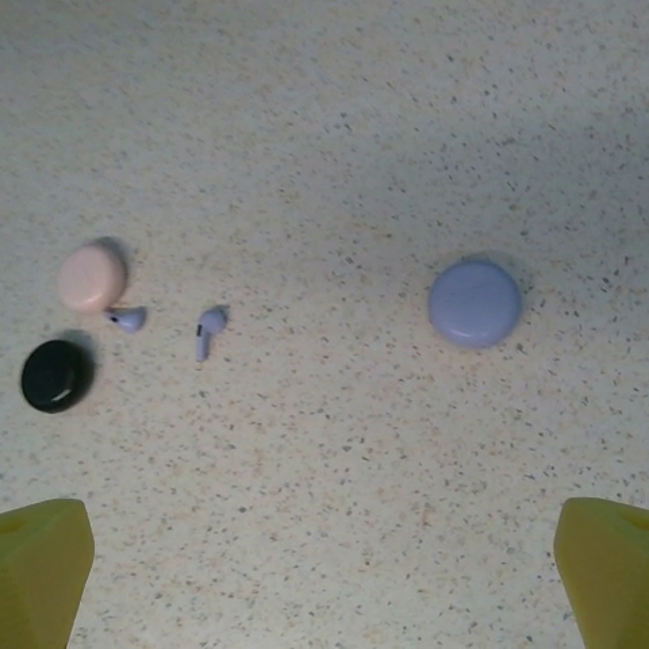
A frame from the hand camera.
Considering only width, is the lavender round case @ (475, 302) narrow enough to pass between fingers opened to 8 cm?
a) Yes b) No
Answer:
a
To get the lavender round case @ (475, 302) over to the black round case @ (57, 375), would it have to go right or left in the image?
a) right b) left
Answer:
b
Relative to the pink round case @ (91, 277), tell me if the lavender round case @ (475, 302) is right or left in the image.
a) right b) left
Answer:
a
To put the black round case @ (57, 375) at the pink round case @ (91, 277), which way in the frame must it move? Pick up or down.
a) up b) down
Answer:
a
